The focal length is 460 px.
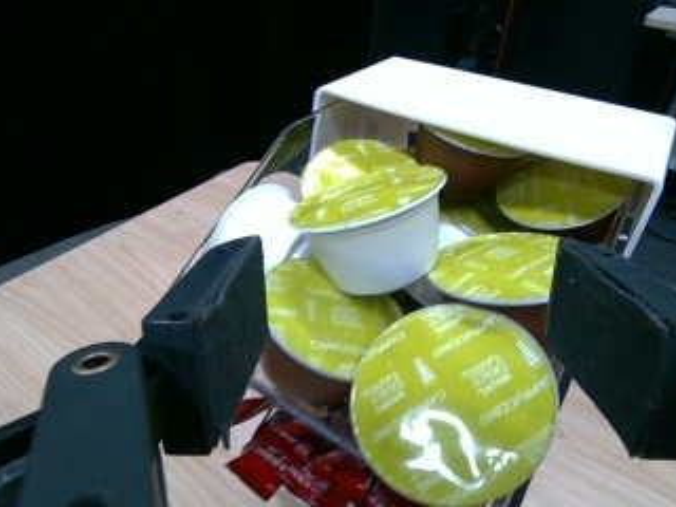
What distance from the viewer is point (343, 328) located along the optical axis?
5.68 inches

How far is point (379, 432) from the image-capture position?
0.12m

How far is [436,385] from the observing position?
0.395ft

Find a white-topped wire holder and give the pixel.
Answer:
[514, 104]

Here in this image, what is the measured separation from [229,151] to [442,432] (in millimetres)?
1233

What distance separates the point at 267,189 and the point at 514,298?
103mm

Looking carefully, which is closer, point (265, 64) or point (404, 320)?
point (404, 320)

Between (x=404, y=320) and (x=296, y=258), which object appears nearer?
(x=404, y=320)

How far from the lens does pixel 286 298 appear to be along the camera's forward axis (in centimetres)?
14.6

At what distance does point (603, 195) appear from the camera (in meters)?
0.17

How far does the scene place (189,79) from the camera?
109.4 centimetres

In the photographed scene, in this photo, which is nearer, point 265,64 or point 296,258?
point 296,258

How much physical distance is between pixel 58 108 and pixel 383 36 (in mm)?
747

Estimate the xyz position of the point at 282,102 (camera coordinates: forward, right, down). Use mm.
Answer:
(1239, -148, -404)

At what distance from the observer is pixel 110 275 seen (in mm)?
477

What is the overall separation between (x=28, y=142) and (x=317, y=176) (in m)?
1.03

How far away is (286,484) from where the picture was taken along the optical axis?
22.3cm

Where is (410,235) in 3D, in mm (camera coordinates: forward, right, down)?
(136, 22, -5)
